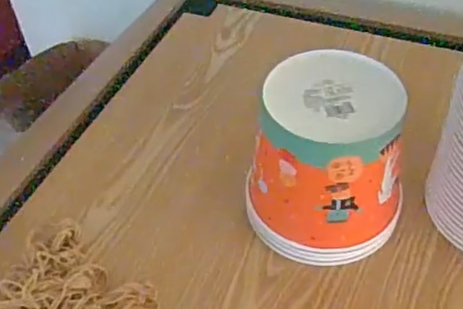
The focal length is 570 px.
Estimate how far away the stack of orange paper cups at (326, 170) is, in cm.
55.6
